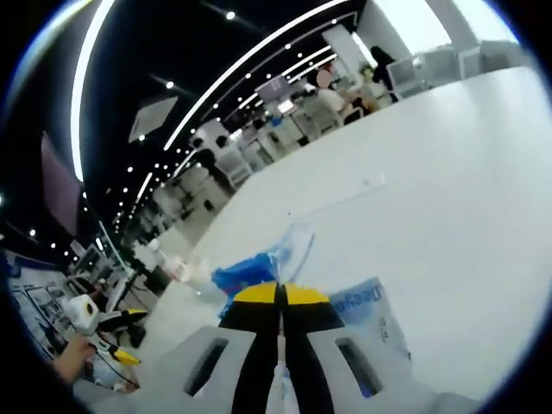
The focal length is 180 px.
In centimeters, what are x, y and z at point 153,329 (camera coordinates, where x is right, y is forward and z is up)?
(-38.7, 35.9, -39.0)

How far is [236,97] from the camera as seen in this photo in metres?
4.588

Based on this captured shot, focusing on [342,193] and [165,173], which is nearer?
[342,193]

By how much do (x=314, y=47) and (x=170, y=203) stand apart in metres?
6.277

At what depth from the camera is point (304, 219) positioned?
39.6 cm

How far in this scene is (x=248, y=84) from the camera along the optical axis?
449.8cm

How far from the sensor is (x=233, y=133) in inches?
130.67

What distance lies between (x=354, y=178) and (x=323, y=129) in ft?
8.374

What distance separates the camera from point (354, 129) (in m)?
0.675

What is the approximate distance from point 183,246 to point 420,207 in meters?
2.238

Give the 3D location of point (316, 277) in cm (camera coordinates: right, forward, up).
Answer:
(5.3, 24.9, -10.8)

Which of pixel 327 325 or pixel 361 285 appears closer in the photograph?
pixel 327 325

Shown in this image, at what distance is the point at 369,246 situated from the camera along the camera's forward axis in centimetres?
23.2

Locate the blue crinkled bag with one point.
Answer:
[250,272]

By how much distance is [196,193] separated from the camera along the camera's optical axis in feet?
15.138

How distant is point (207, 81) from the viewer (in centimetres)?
312.6

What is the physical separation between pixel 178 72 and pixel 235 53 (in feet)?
4.393

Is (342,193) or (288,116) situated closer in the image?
(342,193)
